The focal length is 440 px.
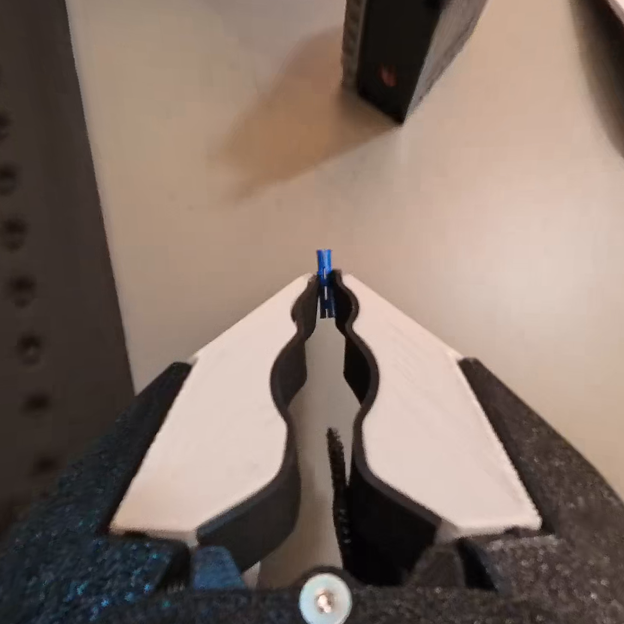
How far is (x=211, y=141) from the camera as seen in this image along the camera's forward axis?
0.628ft

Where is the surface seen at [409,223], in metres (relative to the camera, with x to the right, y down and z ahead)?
(0.041, -0.037, 0.184)

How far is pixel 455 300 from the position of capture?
0.584 ft

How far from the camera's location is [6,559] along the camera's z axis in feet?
0.20

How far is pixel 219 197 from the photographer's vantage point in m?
0.19

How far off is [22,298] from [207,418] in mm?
119

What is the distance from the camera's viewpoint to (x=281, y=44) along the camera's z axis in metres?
0.20

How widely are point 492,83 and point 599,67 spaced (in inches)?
1.93

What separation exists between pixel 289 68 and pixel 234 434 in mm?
174

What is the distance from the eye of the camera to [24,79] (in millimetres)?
178

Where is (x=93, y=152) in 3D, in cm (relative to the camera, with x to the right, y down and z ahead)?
(-9.2, -6.7, 19.1)

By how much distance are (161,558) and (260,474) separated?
0.058 ft

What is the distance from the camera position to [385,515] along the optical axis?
0.227 ft

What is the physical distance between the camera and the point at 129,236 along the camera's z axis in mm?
185

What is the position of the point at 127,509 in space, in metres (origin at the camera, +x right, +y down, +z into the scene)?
(-0.028, 0.030, 0.067)

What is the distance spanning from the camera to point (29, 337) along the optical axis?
160 mm
